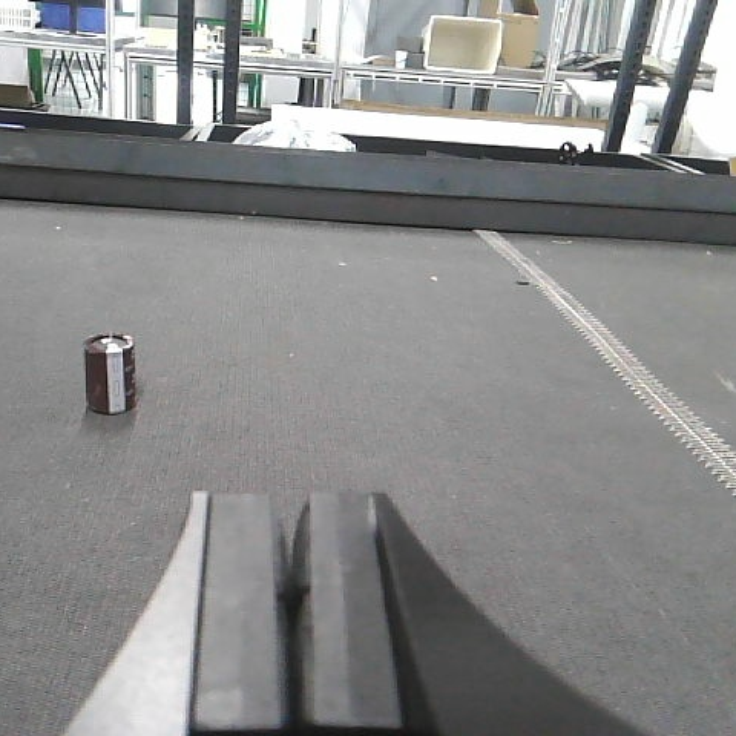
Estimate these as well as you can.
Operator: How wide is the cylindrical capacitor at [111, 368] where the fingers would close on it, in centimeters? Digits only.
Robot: 2.8
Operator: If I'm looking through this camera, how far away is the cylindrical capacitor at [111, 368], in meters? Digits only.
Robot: 0.464
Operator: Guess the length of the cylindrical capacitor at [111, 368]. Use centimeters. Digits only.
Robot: 4.9
